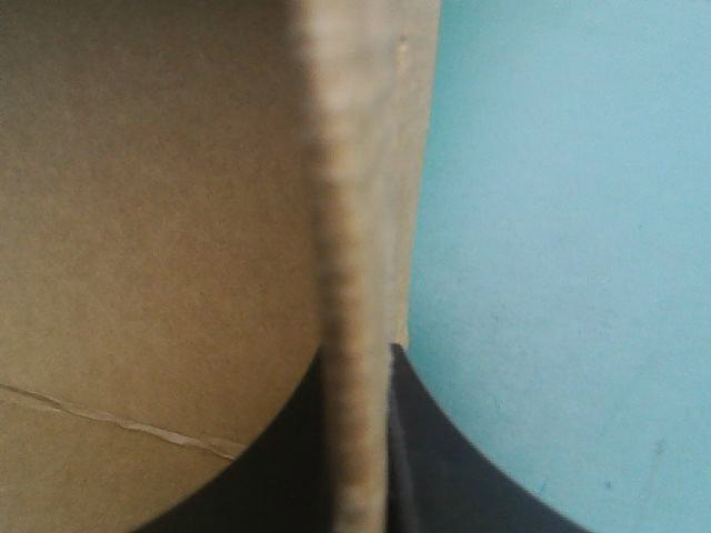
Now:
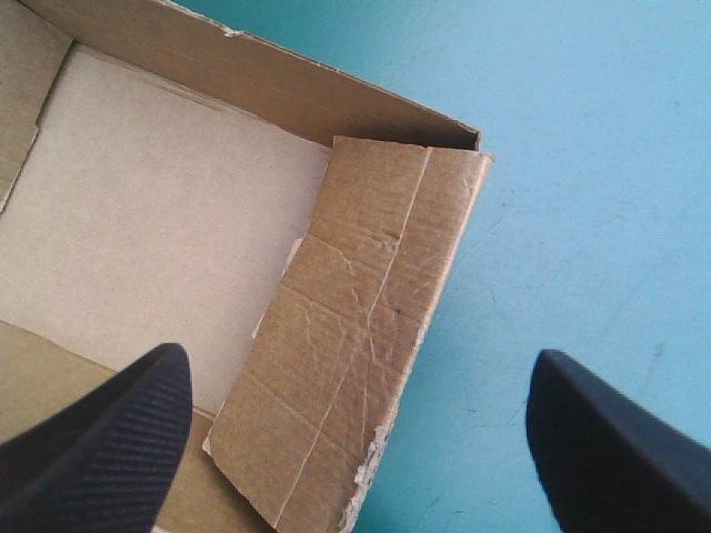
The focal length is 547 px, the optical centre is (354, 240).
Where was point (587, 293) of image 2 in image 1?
[588, 392]
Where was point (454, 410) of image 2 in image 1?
hidden
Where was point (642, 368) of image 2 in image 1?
[651, 465]
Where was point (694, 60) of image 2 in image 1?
[657, 182]
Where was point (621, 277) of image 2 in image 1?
[618, 375]
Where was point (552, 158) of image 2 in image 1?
[541, 270]
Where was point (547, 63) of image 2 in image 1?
[528, 192]
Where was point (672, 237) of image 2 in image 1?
[661, 336]
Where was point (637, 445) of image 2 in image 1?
on the gripper
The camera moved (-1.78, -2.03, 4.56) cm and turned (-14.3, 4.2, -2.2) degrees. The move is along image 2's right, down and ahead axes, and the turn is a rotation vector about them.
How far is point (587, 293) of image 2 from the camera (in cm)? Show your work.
In image 1: (588, 392)
Lens distortion: small
Corrected for the turn = (588, 392) rotated by (14.3, -4.2, 2.2) degrees = (531, 257)
Shift in x = 531 - 587 = -56 px
Pixels from centre = 531 - 354 = 177 px
Depth = (focal length * move right - pixels from centre * move ahead) / shift = (547 * (-1.78) - 177 * 4.56) / (-56) = (-973.66 - 807.12) / (-56) = -1780.78 / (-56) = 31.8 cm
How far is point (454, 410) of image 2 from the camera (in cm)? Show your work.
In image 1: hidden, so can't triangulate
Estimated depth: about 31.8 cm
